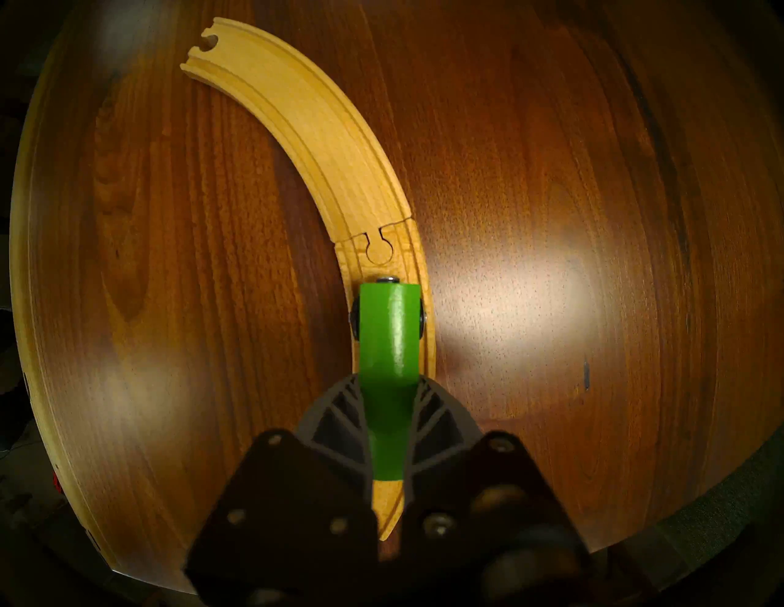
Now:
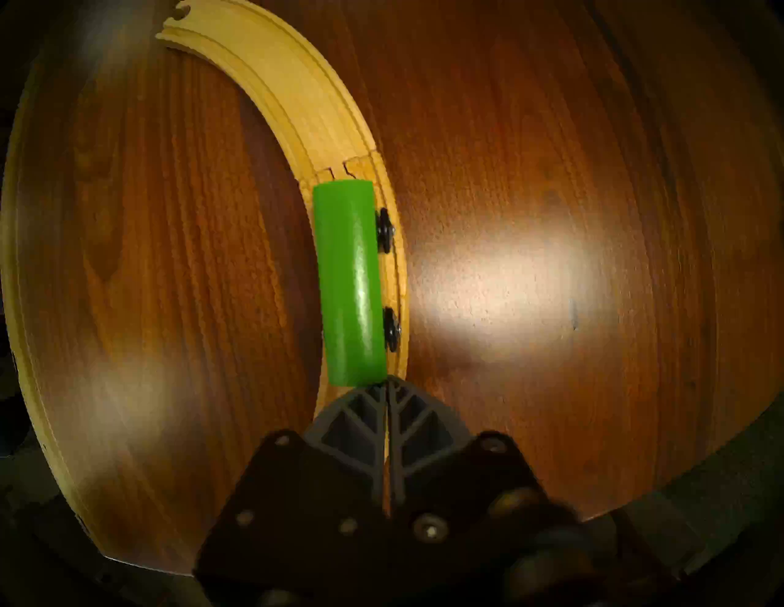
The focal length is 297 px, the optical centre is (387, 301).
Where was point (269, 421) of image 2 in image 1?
hidden
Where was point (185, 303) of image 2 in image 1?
[214, 349]
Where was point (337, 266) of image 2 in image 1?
[376, 342]
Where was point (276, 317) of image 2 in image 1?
[305, 368]
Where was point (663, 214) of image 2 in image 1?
[675, 280]
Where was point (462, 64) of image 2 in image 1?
[496, 128]
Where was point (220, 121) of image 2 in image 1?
[253, 170]
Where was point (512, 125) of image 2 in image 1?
[540, 194]
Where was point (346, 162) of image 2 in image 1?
[381, 228]
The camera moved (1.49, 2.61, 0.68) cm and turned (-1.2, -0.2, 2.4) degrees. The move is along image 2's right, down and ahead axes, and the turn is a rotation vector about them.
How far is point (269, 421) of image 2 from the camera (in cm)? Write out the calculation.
Same point in image 1: hidden, so can't triangulate
Depth by eye: about 15.4 cm
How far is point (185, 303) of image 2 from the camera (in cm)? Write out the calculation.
Same point in image 1: (214, 349)
Lens distortion: too large to triangulate
Depth by eye: about 15.0 cm
